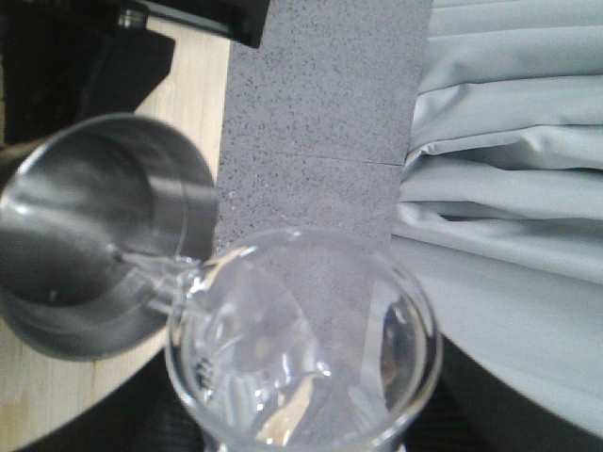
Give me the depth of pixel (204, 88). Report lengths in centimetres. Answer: 26 cm
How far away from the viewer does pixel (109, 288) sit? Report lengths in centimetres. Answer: 10 cm
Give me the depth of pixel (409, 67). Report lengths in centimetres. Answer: 51 cm
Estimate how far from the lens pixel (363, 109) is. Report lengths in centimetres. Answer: 44 cm
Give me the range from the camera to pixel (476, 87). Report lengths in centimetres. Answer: 51 cm
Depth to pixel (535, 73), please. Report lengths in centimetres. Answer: 48 cm
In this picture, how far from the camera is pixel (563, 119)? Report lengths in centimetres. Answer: 44 cm
